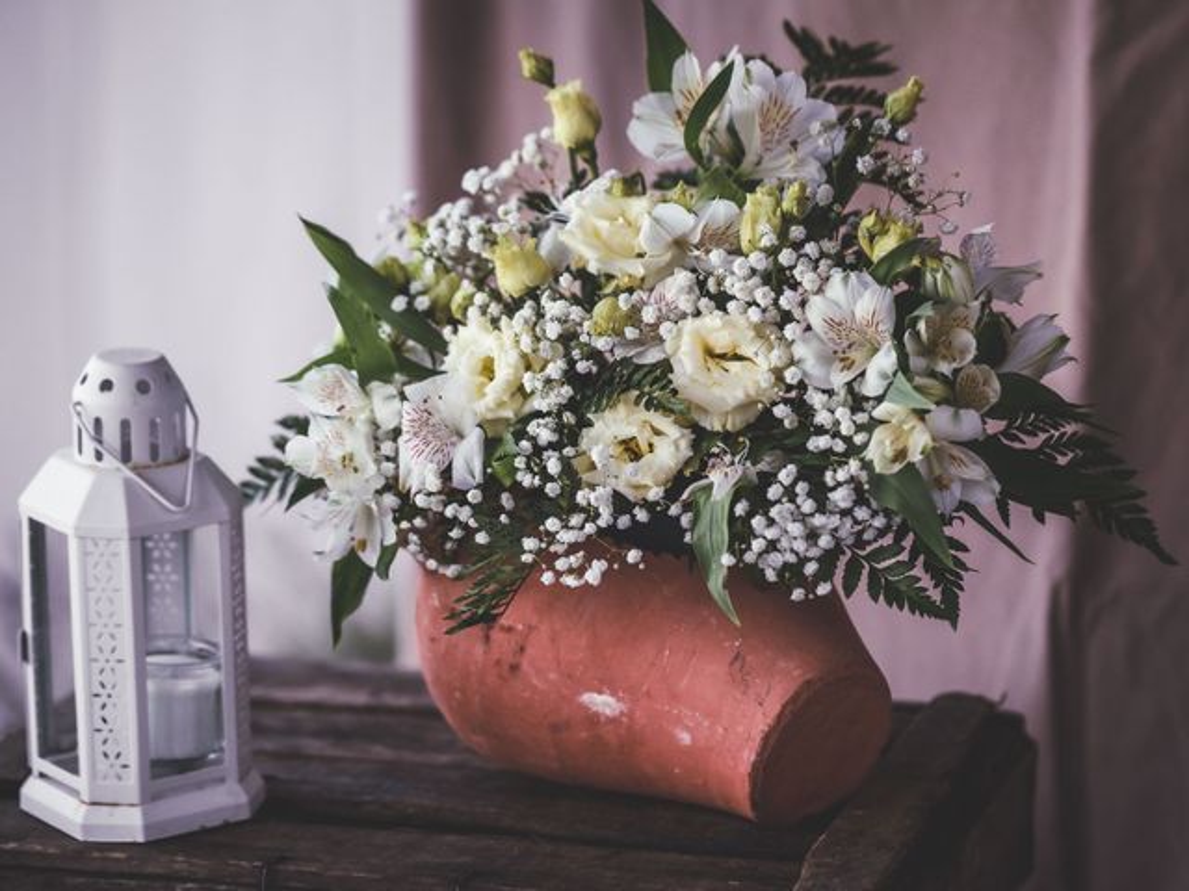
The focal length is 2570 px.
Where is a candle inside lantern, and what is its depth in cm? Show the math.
Position in the image: (184, 698)
Edges: (182, 639), (186, 760)
Size in the image = √((186 − 182)² + (760 − 639)²) = 121 px
Physical size ≈ 5.2 cm
Distance = focal length × physical size ÷ size in the image = 2570 × 5.2 ÷ 121 = 110.4 cm
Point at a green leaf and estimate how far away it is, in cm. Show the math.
Position in the image: (372, 288)
Edges: (301, 219), (443, 351)
Size in the image = √((443 − 301)² + (351 − 219)²) = 194 px
Physical size ≈ 8.4 cm
Distance = focal length × physical size ÷ size in the image = 2570 × 8.4 ÷ 194 = 111.3 cm
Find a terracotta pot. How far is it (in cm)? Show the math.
Position in the image: (666, 691)
Edges: (420, 650), (888, 717)
Size in the image = √((888 − 420)² + (717 − 650)²) = 473 px
Physical size ≈ 20.2 cm
Distance = focal length × physical size ÷ size in the image = 2570 × 20.2 ÷ 473 = 109.8 cm
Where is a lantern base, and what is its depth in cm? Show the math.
Position in the image: (142, 813)
Edges: (23, 810), (259, 806)
Size in the image = √((259 − 23)² + (810 − 806)²) = 236 px
Physical size ≈ 10.1 cm
Distance = focal length × physical size ÷ size in the image = 2570 × 10.1 ÷ 236 = 110.0 cm
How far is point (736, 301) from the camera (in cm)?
101.7
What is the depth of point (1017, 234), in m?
1.436
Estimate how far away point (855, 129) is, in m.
1.062
